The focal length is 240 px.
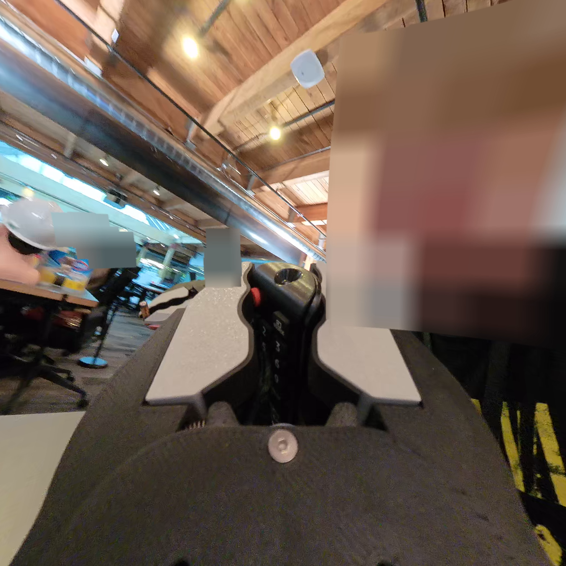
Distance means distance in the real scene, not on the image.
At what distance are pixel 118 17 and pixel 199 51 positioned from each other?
0.73 metres

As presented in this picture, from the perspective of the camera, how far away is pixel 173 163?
12.460 feet

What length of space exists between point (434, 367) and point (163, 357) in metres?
0.08

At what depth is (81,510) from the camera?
0.04 m

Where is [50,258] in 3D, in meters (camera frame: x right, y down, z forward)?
(-1.152, -0.122, 1.177)

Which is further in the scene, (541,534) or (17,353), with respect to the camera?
(17,353)

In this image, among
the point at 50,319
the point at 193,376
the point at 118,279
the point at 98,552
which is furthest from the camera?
the point at 118,279

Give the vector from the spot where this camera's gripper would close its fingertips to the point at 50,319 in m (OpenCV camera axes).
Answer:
(-1.311, 0.219, 1.194)

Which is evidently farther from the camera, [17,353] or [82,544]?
[17,353]

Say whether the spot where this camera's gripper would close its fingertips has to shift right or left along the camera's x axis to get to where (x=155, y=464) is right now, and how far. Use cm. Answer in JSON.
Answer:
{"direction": "left", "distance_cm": 2.6}

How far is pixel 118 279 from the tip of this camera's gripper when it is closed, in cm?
183.9

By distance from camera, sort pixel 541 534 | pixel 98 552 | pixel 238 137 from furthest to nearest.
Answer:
pixel 238 137 → pixel 541 534 → pixel 98 552

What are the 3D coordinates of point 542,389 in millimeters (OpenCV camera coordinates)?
(376, 155, 344)

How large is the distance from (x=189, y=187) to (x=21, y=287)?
3.47 m

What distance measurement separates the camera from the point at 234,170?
4.25 metres

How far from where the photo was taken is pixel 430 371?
6.8 cm

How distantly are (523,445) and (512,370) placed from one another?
0.10m

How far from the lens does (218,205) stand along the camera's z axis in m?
4.43

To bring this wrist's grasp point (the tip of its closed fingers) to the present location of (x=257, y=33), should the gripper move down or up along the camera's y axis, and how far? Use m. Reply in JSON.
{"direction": "up", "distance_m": 2.343}

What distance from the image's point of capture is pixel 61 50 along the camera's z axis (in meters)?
2.37

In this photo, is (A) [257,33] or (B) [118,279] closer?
(B) [118,279]

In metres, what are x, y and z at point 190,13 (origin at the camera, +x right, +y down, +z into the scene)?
(-0.877, -2.555, 2.253)

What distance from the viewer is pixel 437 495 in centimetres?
4.2

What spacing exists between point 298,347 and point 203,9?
337.5 cm

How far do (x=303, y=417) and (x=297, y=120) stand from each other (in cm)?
352.0

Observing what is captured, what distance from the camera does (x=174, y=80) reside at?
3036 millimetres

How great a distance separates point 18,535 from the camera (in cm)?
17.7
